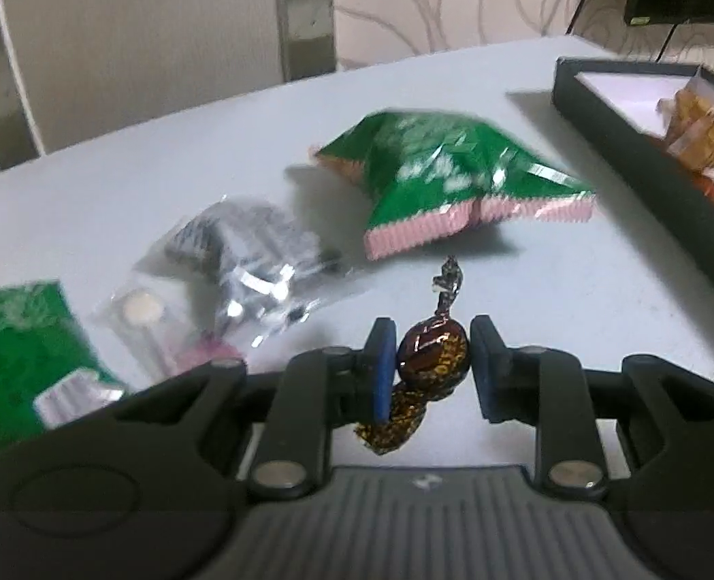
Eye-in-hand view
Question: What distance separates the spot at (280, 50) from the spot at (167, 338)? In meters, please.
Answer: roughly 0.36 m

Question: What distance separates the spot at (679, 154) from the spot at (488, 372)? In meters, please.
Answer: roughly 0.27 m

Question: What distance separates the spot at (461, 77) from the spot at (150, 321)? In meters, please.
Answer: roughly 0.34 m

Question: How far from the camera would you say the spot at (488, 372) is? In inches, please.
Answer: roughly 4 in

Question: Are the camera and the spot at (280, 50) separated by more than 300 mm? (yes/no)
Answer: yes

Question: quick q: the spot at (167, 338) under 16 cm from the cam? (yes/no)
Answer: no

